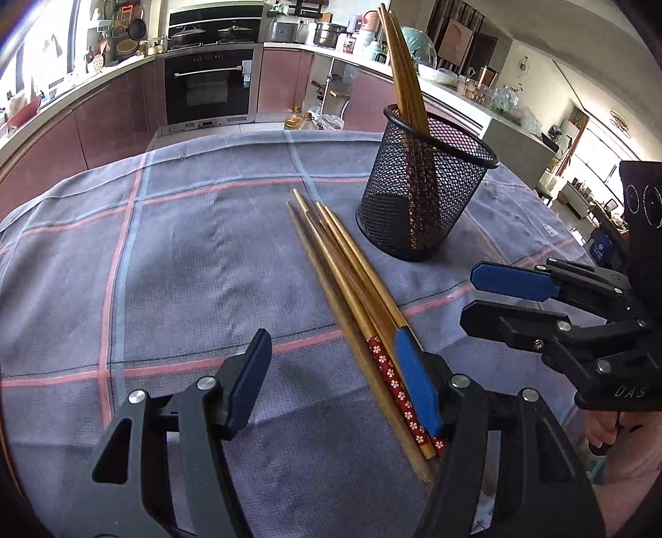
- Relative to the camera, is the surface at (x=191, y=127) nearer than the holder near (x=426, y=198)? Return a boolean.
- False
- Give an estimate of the distance between the loose chopsticks near (x=347, y=285) and the holder near (x=426, y=198).
- 76 mm
- The surface at (x=284, y=425) and the surface at (x=191, y=127): distance?
- 2440 mm
- Is the loose chopsticks near (x=347, y=285) further back in the scene than the surface at (x=479, y=327)? Return a boolean.
- True
- Which is farther from the spot the photo was taken from, the surface at (x=294, y=415) or the surface at (x=449, y=277)?
- The surface at (x=449, y=277)
- Of the two, the surface at (x=284, y=425) and the surface at (x=512, y=182), which one is farther back?
- The surface at (x=512, y=182)
